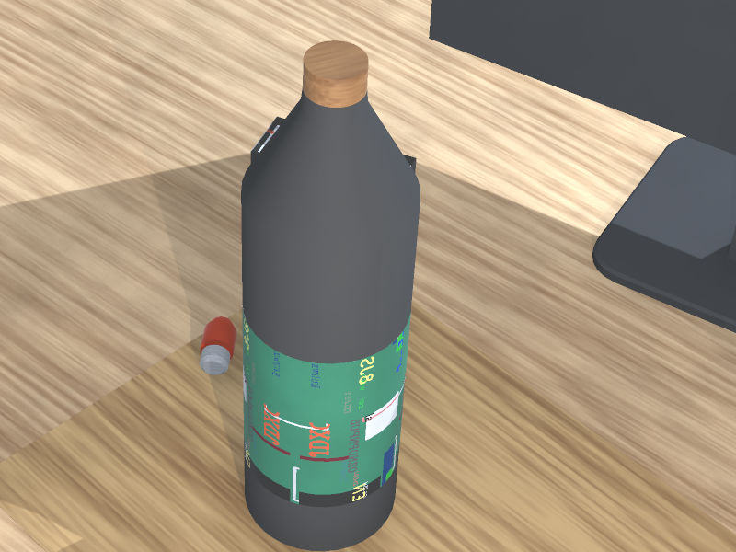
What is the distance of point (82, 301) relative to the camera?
1094mm

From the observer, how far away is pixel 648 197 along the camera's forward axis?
3.861 feet

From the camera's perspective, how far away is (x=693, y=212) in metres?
1.17

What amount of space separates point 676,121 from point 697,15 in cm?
8.5

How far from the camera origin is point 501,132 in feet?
4.06

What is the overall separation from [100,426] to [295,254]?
0.882ft

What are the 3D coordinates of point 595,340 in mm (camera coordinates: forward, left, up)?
(1088, -146, -42)

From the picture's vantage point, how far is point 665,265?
44.39 inches

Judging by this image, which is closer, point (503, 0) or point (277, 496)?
point (277, 496)

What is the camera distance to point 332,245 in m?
0.80

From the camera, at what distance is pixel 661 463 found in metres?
1.02

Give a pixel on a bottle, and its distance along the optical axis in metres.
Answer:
(326, 311), 0.825 metres

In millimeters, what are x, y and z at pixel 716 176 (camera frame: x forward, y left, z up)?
(1197, -246, 71)

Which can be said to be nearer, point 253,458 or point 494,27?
point 253,458

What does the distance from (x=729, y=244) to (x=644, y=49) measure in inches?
5.84

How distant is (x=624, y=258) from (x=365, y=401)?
1.032ft

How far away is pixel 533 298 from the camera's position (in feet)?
3.65
